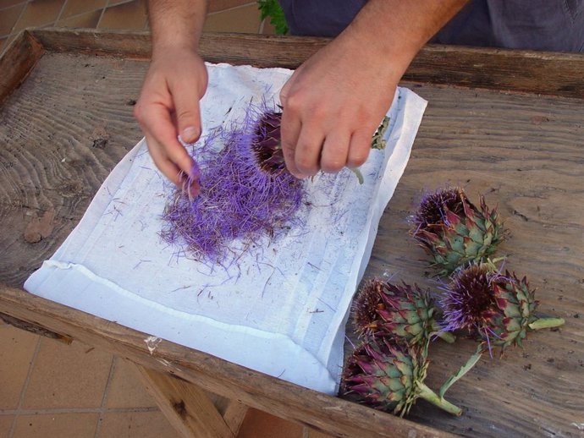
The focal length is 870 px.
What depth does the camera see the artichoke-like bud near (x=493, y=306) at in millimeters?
Around 812 millimetres.
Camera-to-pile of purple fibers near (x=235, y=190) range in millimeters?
Around 1019 millimetres.
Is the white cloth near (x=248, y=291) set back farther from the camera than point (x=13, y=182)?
Nope.
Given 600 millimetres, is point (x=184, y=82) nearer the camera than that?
Nope.
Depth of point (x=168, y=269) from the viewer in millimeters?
Around 998 millimetres.
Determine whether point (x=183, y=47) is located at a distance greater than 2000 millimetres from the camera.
Nope.
